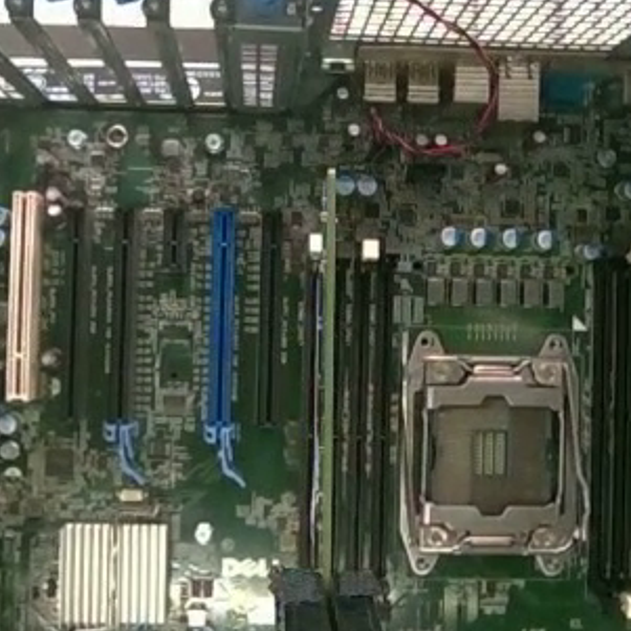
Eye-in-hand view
(1) what depth is the CPU socket at
Measure in millimetres. A rough figure will do. Tell me briefly.
Solution: The depth is 353 millimeters.
(2) I need the width of the CPU socket. Measure in millimetres. A rough figure will do. Tell me briefly.
Solution: About 77 millimeters.
